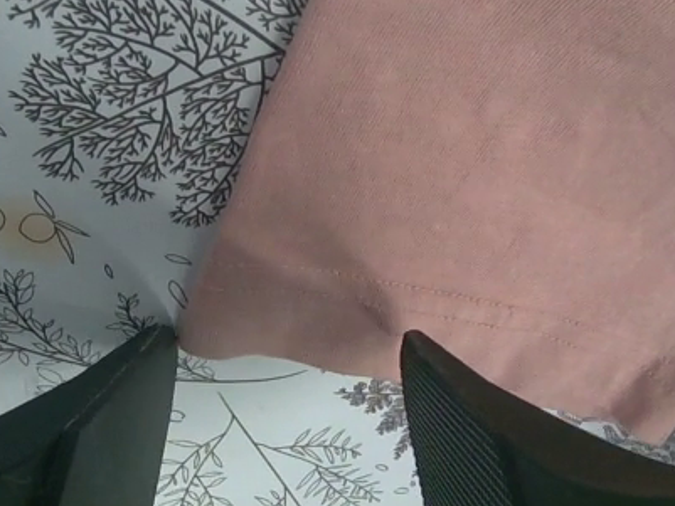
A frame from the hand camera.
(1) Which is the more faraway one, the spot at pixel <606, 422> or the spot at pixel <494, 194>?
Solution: The spot at pixel <606, 422>
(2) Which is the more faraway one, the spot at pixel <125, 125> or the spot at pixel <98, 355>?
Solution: The spot at pixel <98, 355>
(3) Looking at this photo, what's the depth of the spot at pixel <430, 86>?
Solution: Approximately 13cm
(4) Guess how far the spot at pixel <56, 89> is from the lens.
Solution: Approximately 11cm
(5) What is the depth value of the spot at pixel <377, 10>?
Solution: Approximately 12cm
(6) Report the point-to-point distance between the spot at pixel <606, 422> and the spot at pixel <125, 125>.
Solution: Approximately 18cm
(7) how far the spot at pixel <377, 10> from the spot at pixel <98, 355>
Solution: Approximately 9cm
